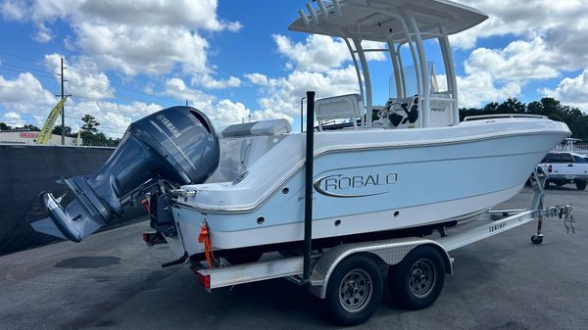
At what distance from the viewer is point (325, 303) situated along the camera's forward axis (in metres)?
4.20

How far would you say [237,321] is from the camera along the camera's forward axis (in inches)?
177

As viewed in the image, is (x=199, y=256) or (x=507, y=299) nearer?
(x=199, y=256)

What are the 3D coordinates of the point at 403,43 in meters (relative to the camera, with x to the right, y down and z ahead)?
(1.62, -1.80, 6.61)

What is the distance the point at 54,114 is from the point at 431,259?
29.6 metres

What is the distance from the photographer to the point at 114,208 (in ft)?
13.9

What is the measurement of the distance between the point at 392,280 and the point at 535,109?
64.1m

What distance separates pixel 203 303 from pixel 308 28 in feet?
12.9

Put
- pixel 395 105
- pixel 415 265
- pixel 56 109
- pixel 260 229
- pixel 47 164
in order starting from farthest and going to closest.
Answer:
pixel 56 109 → pixel 47 164 → pixel 395 105 → pixel 415 265 → pixel 260 229

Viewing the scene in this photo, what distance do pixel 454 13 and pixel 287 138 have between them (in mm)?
2983

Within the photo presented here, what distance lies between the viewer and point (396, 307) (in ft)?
15.7

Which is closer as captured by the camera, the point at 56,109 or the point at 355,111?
the point at 355,111

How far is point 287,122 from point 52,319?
311cm

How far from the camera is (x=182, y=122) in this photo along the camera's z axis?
4543 millimetres

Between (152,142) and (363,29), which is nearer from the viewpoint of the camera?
(152,142)

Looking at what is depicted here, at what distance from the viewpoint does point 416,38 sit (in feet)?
17.4

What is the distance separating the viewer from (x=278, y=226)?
3.99m

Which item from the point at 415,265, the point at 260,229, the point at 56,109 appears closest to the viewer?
the point at 260,229

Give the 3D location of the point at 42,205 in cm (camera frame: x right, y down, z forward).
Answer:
(-231, 37, 411)

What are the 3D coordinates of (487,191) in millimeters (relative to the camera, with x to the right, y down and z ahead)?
(2352, 322, 5434)

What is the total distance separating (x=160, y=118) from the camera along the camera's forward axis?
452 centimetres

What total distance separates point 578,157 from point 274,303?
19767 mm

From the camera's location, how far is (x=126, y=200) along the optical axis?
14.5 ft
